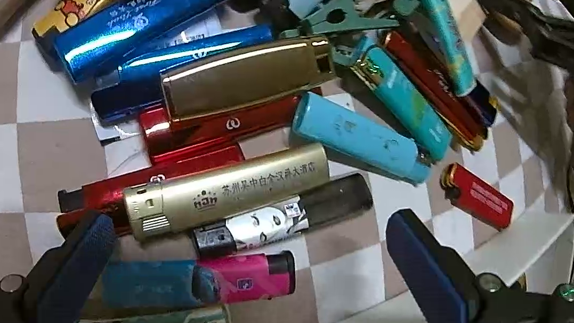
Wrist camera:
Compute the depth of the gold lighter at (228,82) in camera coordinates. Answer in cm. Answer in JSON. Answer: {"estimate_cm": 12.2}
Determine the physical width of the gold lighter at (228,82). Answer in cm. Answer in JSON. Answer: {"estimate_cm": 2.2}
